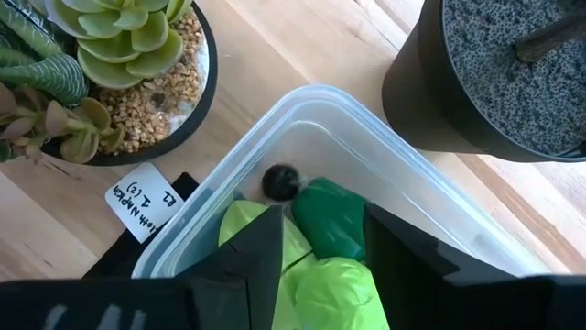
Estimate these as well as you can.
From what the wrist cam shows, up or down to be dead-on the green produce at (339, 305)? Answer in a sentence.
To face the green produce at (339, 305) head-on, the arm should shift in its camera frame down.

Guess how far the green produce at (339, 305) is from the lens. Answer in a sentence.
Seen from the camera, the green produce at (339, 305) lies at a depth of 12.4 cm.

